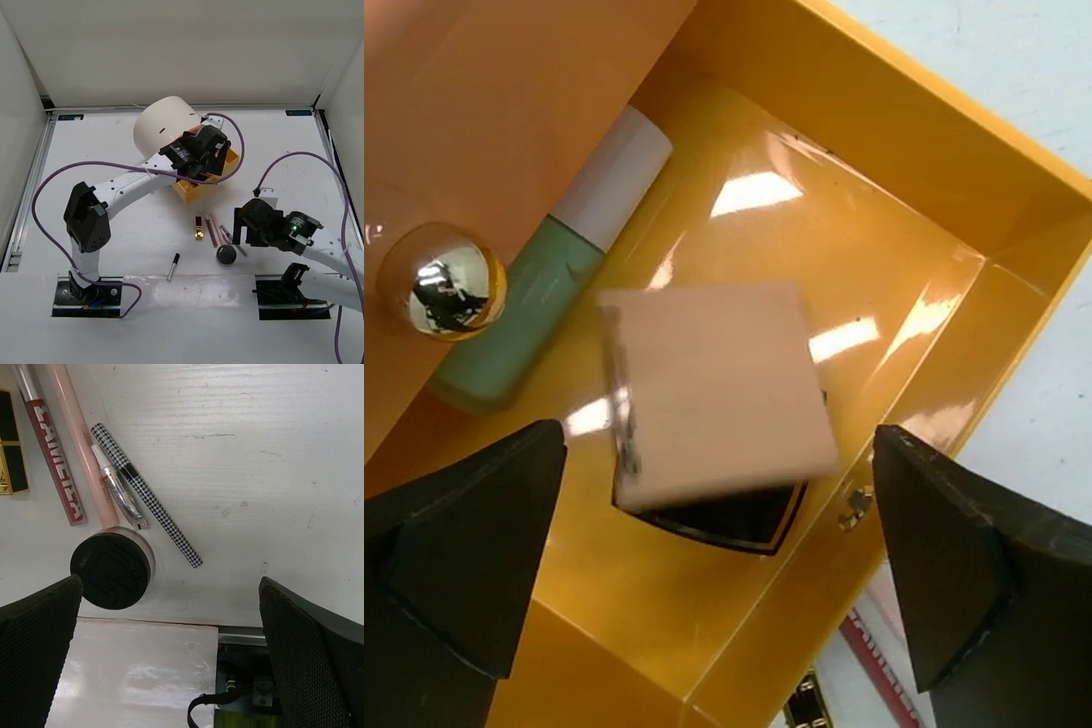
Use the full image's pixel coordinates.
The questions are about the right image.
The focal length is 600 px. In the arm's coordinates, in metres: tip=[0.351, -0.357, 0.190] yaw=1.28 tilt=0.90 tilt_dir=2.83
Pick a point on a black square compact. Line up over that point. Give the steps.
Black square compact: pixel (719, 516)
Spot straight below the gripper: (717, 423)
Gap right in the image ≈ 0.001 m
Gap up in the image ≈ -0.033 m
Image right, in the arm's axes = (cos(yaw), sin(yaw)) = (cos(1.28), sin(1.28)) = (0.287, 0.958)
Image up, in the arm's axes = (-sin(yaw), cos(yaw)) = (-0.958, 0.287)
Move = gap right × image right + gap up × image up = 0.001 × (0.287, 0.958) + (-0.033) × (-0.958, 0.287) = (0.032, -0.009) m
Goal = tip + move = (0.351, -0.357) + (0.032, -0.009) = (0.383, -0.366) m
Distance to move = √(0.032² + (-0.009)²) = 0.033 m
Lined up before the move (within 0.02 m)? 0.033 ≥ 0.02, so no
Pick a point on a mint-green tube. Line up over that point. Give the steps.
Mint-green tube: pixel (528, 302)
Spot straight below the gripper: (717, 423)
Gap right in the image ≈ -0.064 m
Gap up in the image ≈ 0.039 m
Image right, in the arm's axes = (cos(yaw), sin(yaw)) = (cos(1.28), sin(1.28)) = (0.287, 0.958)
Image up, in the arm's axes = (-sin(yaw), cos(yaw)) = (-0.958, 0.287)
Move = gap right × image right + gap up × image up = -0.064 × (0.287, 0.958) + 0.039 × (-0.958, 0.287) = (-0.056, -0.050) m
Goal = tip + move = (0.351, -0.357) + (-0.056, -0.050) = (0.295, -0.407) m
Distance to move = √((-0.056)² + (-0.050)²) = 0.075 m
Lined up before the move (within 0.02 m)? 0.075 ≥ 0.02, so no
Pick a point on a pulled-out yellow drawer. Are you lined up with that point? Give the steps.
Pulled-out yellow drawer: pixel (976, 181)
Spot straight below the gripper: (717, 423)
Gap right in the image ≈ 0.077 m
Gap up in the image ≈ 0.073 m
Image right, in the arm's axes = (cos(yaw), sin(yaw)) = (cos(1.28), sin(1.28)) = (0.287, 0.958)
Image up, in the arm's axes = (-sin(yaw), cos(yaw)) = (-0.958, 0.287)
Move = gap right × image right + gap up × image up = 0.077 × (0.287, 0.958) + 0.073 × (-0.958, 0.287) = (-0.048, 0.095) m
Goal = tip + move = (0.351, -0.357) + (-0.048, 0.095) = (0.303, -0.262) m
Distance to move = √((-0.048)² + 0.095²) = 0.106 m
Lined up (within 0.02 m)? 0.106 ≥ 0.02, so no
